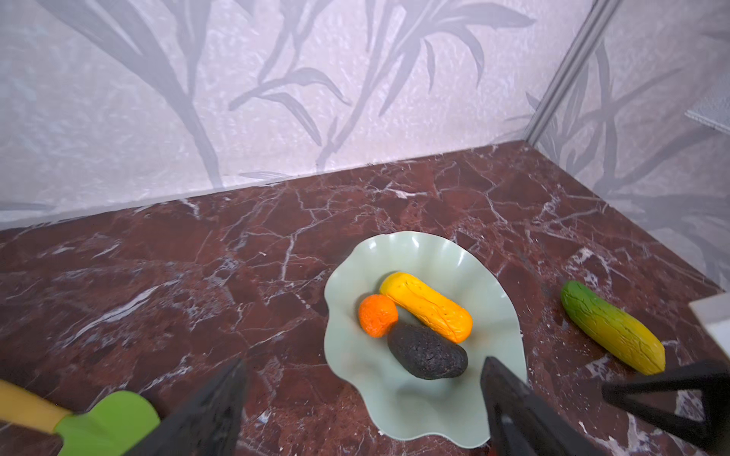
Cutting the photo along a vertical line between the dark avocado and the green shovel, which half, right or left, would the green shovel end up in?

Left

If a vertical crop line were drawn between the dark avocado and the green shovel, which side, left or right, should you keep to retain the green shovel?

Left

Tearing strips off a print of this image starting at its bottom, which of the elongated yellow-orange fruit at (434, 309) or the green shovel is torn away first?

The green shovel

